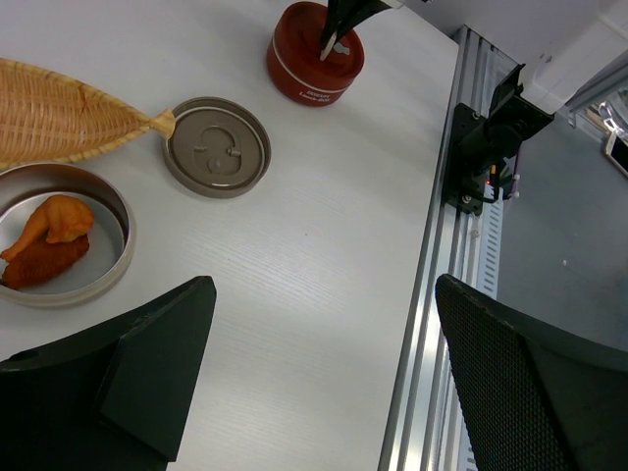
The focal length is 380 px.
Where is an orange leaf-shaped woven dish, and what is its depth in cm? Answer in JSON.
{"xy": [57, 118], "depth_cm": 35.6}
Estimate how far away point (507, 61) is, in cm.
75.9
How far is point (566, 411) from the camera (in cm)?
6.7
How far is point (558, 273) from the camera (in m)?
0.608
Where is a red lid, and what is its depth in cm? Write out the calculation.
Pixel: (299, 28)
Opposite edges: (282, 17), (354, 78)
Size in pixels = sqrt((354 - 282)^2 + (78 - 17)^2) = 94 px
True size: about 10.9 cm
Depth = focal length * true size / size in pixels = 380 * 10.9 / 94 = 44.1 cm
